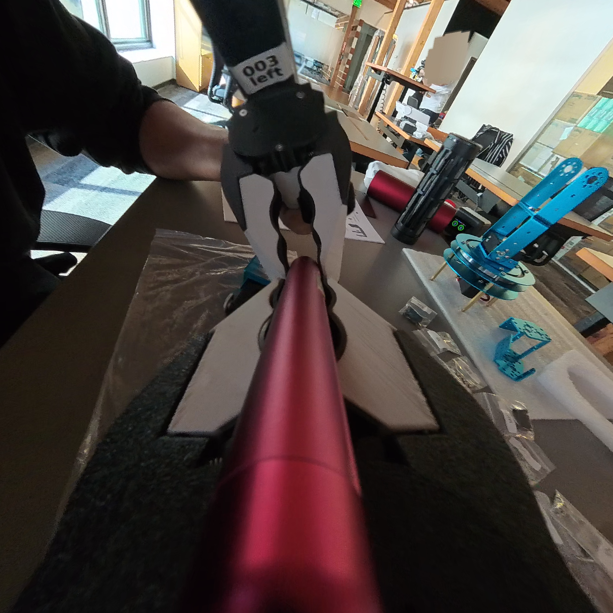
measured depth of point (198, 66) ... 3.71 m.
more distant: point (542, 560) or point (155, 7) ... Point (155, 7).
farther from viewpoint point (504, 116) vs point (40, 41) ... Point (504, 116).
